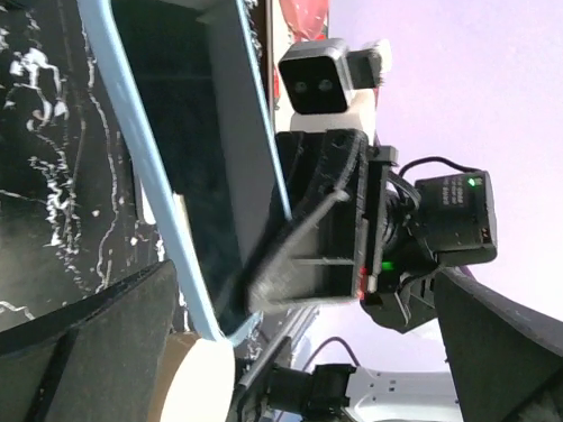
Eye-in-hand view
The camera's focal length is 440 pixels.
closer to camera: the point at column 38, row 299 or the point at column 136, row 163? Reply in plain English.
The point at column 136, row 163 is nearer the lens.
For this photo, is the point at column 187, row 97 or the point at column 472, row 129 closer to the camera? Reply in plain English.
The closer one is the point at column 187, row 97.
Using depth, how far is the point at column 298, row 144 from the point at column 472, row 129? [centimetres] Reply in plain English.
Roughly 61.7 centimeters.
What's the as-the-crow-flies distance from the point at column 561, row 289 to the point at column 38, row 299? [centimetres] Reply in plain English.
Looks like 84.6 centimeters.
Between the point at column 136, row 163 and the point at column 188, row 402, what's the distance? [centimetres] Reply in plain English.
Approximately 23.7 centimeters.
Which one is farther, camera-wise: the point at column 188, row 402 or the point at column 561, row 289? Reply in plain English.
The farther one is the point at column 561, row 289.
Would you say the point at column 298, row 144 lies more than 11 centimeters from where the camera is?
yes
